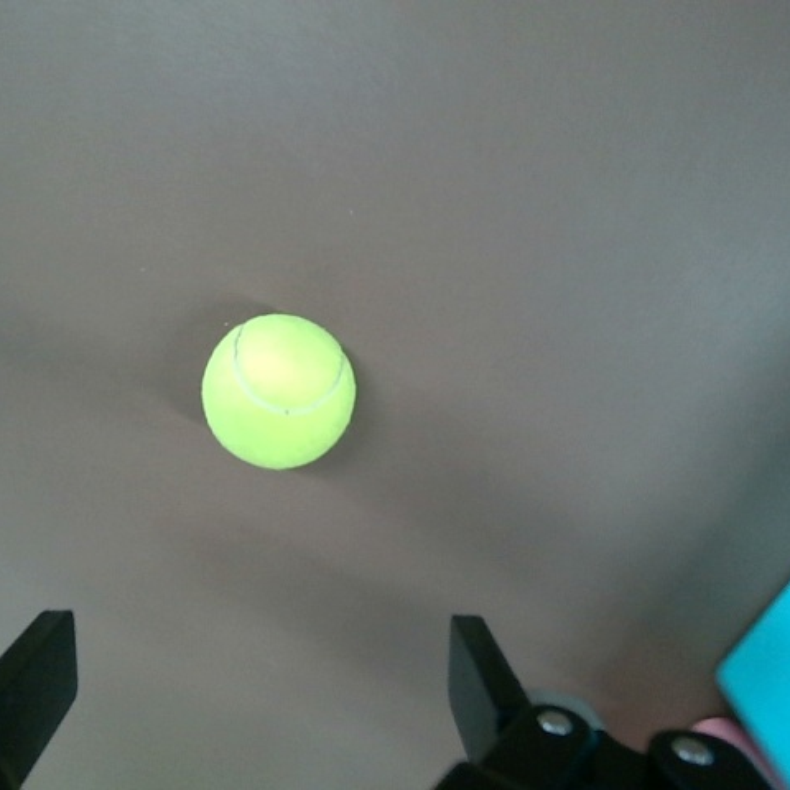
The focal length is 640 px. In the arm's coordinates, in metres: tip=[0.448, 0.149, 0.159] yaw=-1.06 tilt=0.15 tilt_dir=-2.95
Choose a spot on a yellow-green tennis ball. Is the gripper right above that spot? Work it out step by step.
Yellow-green tennis ball: pixel (278, 390)
Going straight down, the gripper lands at: (294, 466)
Offset right in the image ≈ -0.006 m
Offset up in the image ≈ 0.034 m
Image right, in the arm's axes = (cos(yaw), sin(yaw)) = (cos(-1.06), sin(-1.06)) = (0.489, -0.872)
Image up, in the arm's axes = (-sin(yaw), cos(yaw)) = (0.872, 0.489)
Move = offset right × image right + offset up × image up = -0.006 × (0.489, -0.872) + 0.034 × (0.872, 0.489) = (0.027, 0.022) m
Target = tip + move = (0.448, 0.149) + (0.027, 0.022) = (0.475, 0.171) m
Length of the move = √(0.027² + 0.022²) = 0.035 m
Lined up (within 0.02 m)? 0.035 ≥ 0.02, so no
